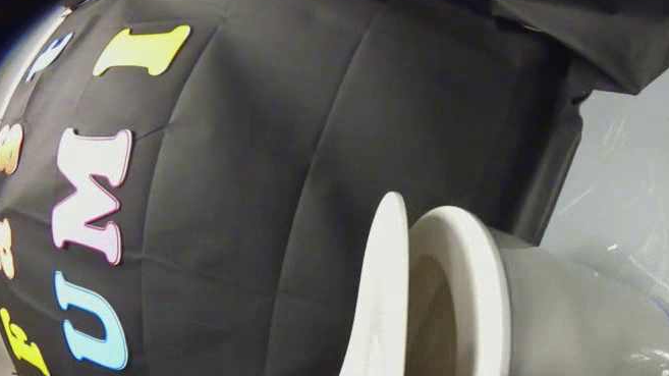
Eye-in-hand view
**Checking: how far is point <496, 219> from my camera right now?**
Point <496, 219> sits about 0.701 meters away.

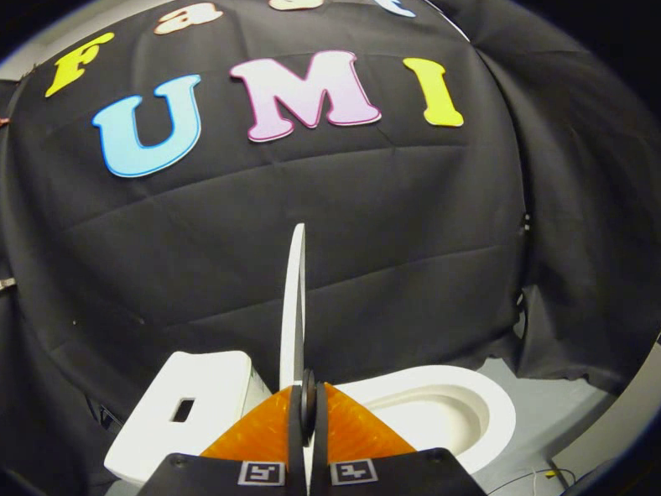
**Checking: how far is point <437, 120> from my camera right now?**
Point <437, 120> sits about 0.728 meters away.

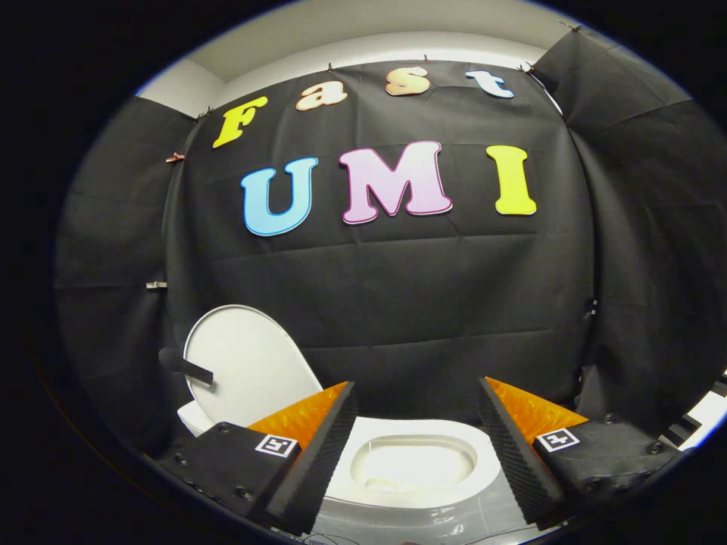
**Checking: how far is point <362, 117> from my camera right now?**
Point <362, 117> sits about 0.799 meters away.

